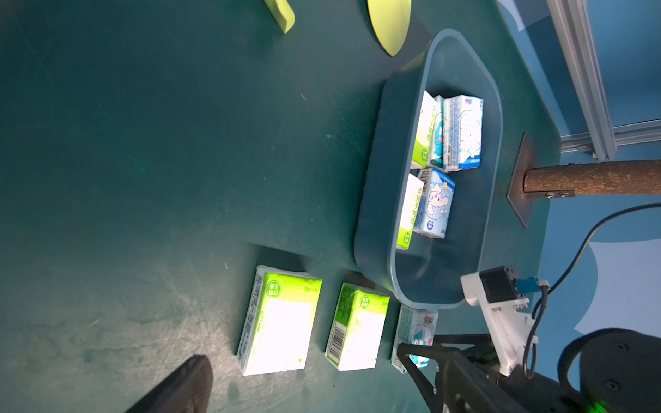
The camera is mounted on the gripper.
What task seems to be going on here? Sorting small cartons
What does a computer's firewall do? Filters network traffic
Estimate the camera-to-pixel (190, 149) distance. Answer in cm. 15.9
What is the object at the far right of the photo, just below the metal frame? A brown rod with a flat plate at its end
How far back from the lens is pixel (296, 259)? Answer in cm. 20.8
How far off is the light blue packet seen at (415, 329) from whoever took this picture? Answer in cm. 27.7
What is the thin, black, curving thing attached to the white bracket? It is a cable that appears to be part of the robot's wiring.
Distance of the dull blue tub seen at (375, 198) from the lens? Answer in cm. 22.0
